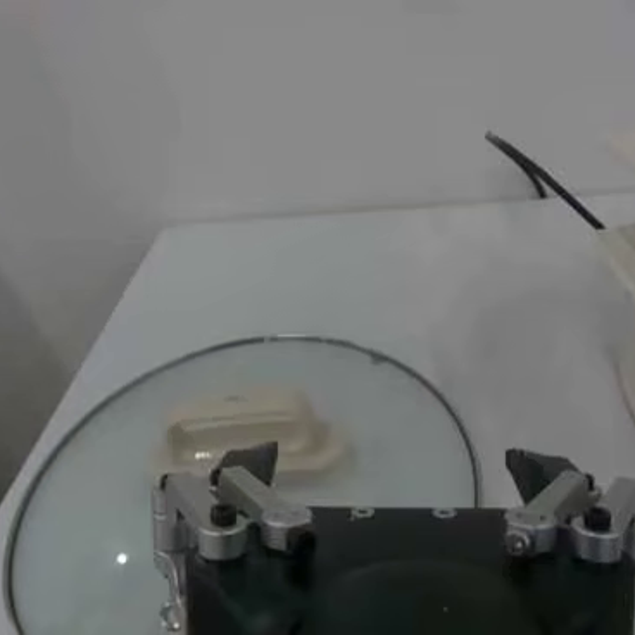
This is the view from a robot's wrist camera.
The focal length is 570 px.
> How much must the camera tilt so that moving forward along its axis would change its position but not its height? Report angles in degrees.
36
